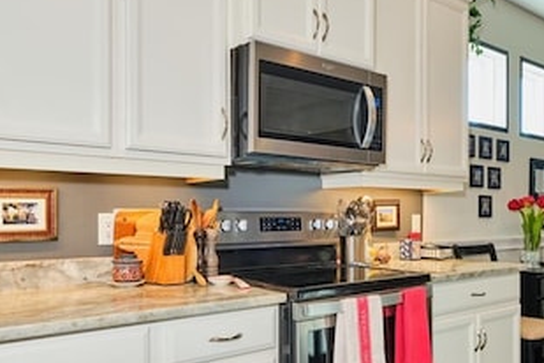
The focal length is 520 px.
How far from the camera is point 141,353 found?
58.6 inches

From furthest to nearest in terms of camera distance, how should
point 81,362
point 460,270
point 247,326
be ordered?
point 460,270 > point 247,326 > point 81,362

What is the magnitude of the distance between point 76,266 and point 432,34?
2.15m

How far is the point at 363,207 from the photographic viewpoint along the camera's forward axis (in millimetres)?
2609

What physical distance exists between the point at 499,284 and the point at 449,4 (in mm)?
1563

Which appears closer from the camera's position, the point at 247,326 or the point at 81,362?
the point at 81,362

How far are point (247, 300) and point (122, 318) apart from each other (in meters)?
0.42

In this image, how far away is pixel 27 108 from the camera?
1.65 m

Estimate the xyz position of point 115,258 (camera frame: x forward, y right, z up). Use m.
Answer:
(1.93, -0.58, -0.29)

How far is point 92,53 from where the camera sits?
1768 millimetres

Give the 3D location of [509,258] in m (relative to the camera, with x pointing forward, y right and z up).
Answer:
(4.10, 1.89, -0.62)

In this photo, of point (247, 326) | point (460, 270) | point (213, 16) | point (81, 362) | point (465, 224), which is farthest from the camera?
point (465, 224)

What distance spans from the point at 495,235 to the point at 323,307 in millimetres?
2671

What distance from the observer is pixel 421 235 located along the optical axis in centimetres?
333

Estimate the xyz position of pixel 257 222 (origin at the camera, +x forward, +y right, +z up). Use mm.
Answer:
(2397, -64, -194)

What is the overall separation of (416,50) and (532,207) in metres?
1.84

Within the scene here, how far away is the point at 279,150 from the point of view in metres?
2.04

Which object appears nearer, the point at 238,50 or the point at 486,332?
the point at 238,50

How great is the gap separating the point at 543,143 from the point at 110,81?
13.2 ft

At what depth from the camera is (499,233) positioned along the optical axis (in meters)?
4.05

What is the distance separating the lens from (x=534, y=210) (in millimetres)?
3885

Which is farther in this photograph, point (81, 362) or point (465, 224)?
point (465, 224)

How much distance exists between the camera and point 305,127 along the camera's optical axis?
214 cm
